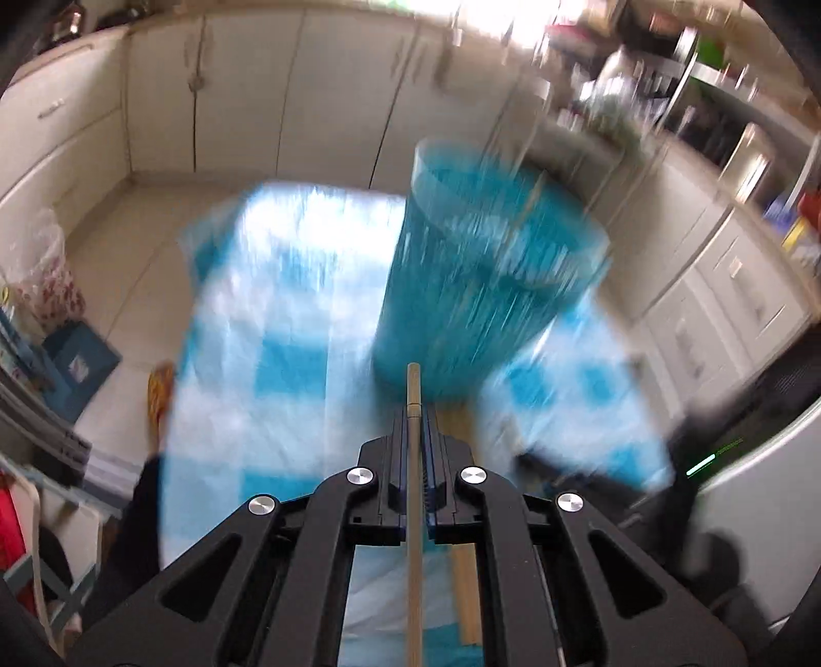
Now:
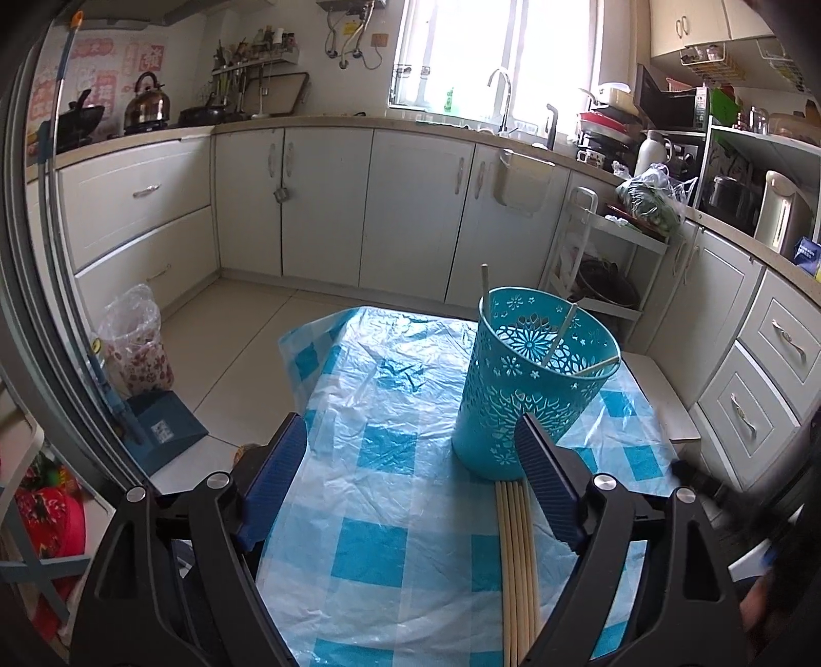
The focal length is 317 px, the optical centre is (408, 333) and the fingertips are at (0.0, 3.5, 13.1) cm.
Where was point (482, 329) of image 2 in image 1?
[411, 208]
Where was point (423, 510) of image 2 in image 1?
[337, 445]
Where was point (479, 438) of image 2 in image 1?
[407, 349]
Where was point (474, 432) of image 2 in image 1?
[401, 341]
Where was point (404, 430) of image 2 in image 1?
[312, 343]
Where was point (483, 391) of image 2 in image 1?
[412, 288]
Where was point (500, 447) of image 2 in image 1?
[432, 359]
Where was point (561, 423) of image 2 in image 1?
[509, 336]
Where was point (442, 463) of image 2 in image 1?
[360, 382]
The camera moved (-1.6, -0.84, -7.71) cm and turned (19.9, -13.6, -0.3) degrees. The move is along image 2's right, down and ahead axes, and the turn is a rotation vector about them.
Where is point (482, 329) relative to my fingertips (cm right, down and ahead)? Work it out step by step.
Match in image 1: (411, 208)
Lens distortion: too large to triangulate
Depth ≈ 23.3 cm
Right of the camera = (x - centre x) × depth / focal length = (482 - 408) × 23.3 / 317 = 5.4 cm
Down from the camera = (y - centre y) × depth / focal length = (329 - 333) × 23.3 / 317 = -0.3 cm
From the fingertips = (right, down, depth) - fingertips = (5.4, -0.3, 23.3) - (0.0, 3.5, 13.1) = (5.4, -3.8, 10.2) cm
Between the fingers? no
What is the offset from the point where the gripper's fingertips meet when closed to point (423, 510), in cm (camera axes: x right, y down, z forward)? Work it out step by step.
Match in image 1: (337, 445)
Lens distortion: too large to triangulate
Depth ≈ 24.9 cm
Right of the camera ≈ 1.3 cm
Down from the camera ≈ 15.7 cm
From the fingertips = (right, down, depth) - fingertips = (1.3, 15.7, 24.9) - (0.0, 3.5, 13.1) = (1.3, 12.2, 11.8) cm
Between the fingers? no
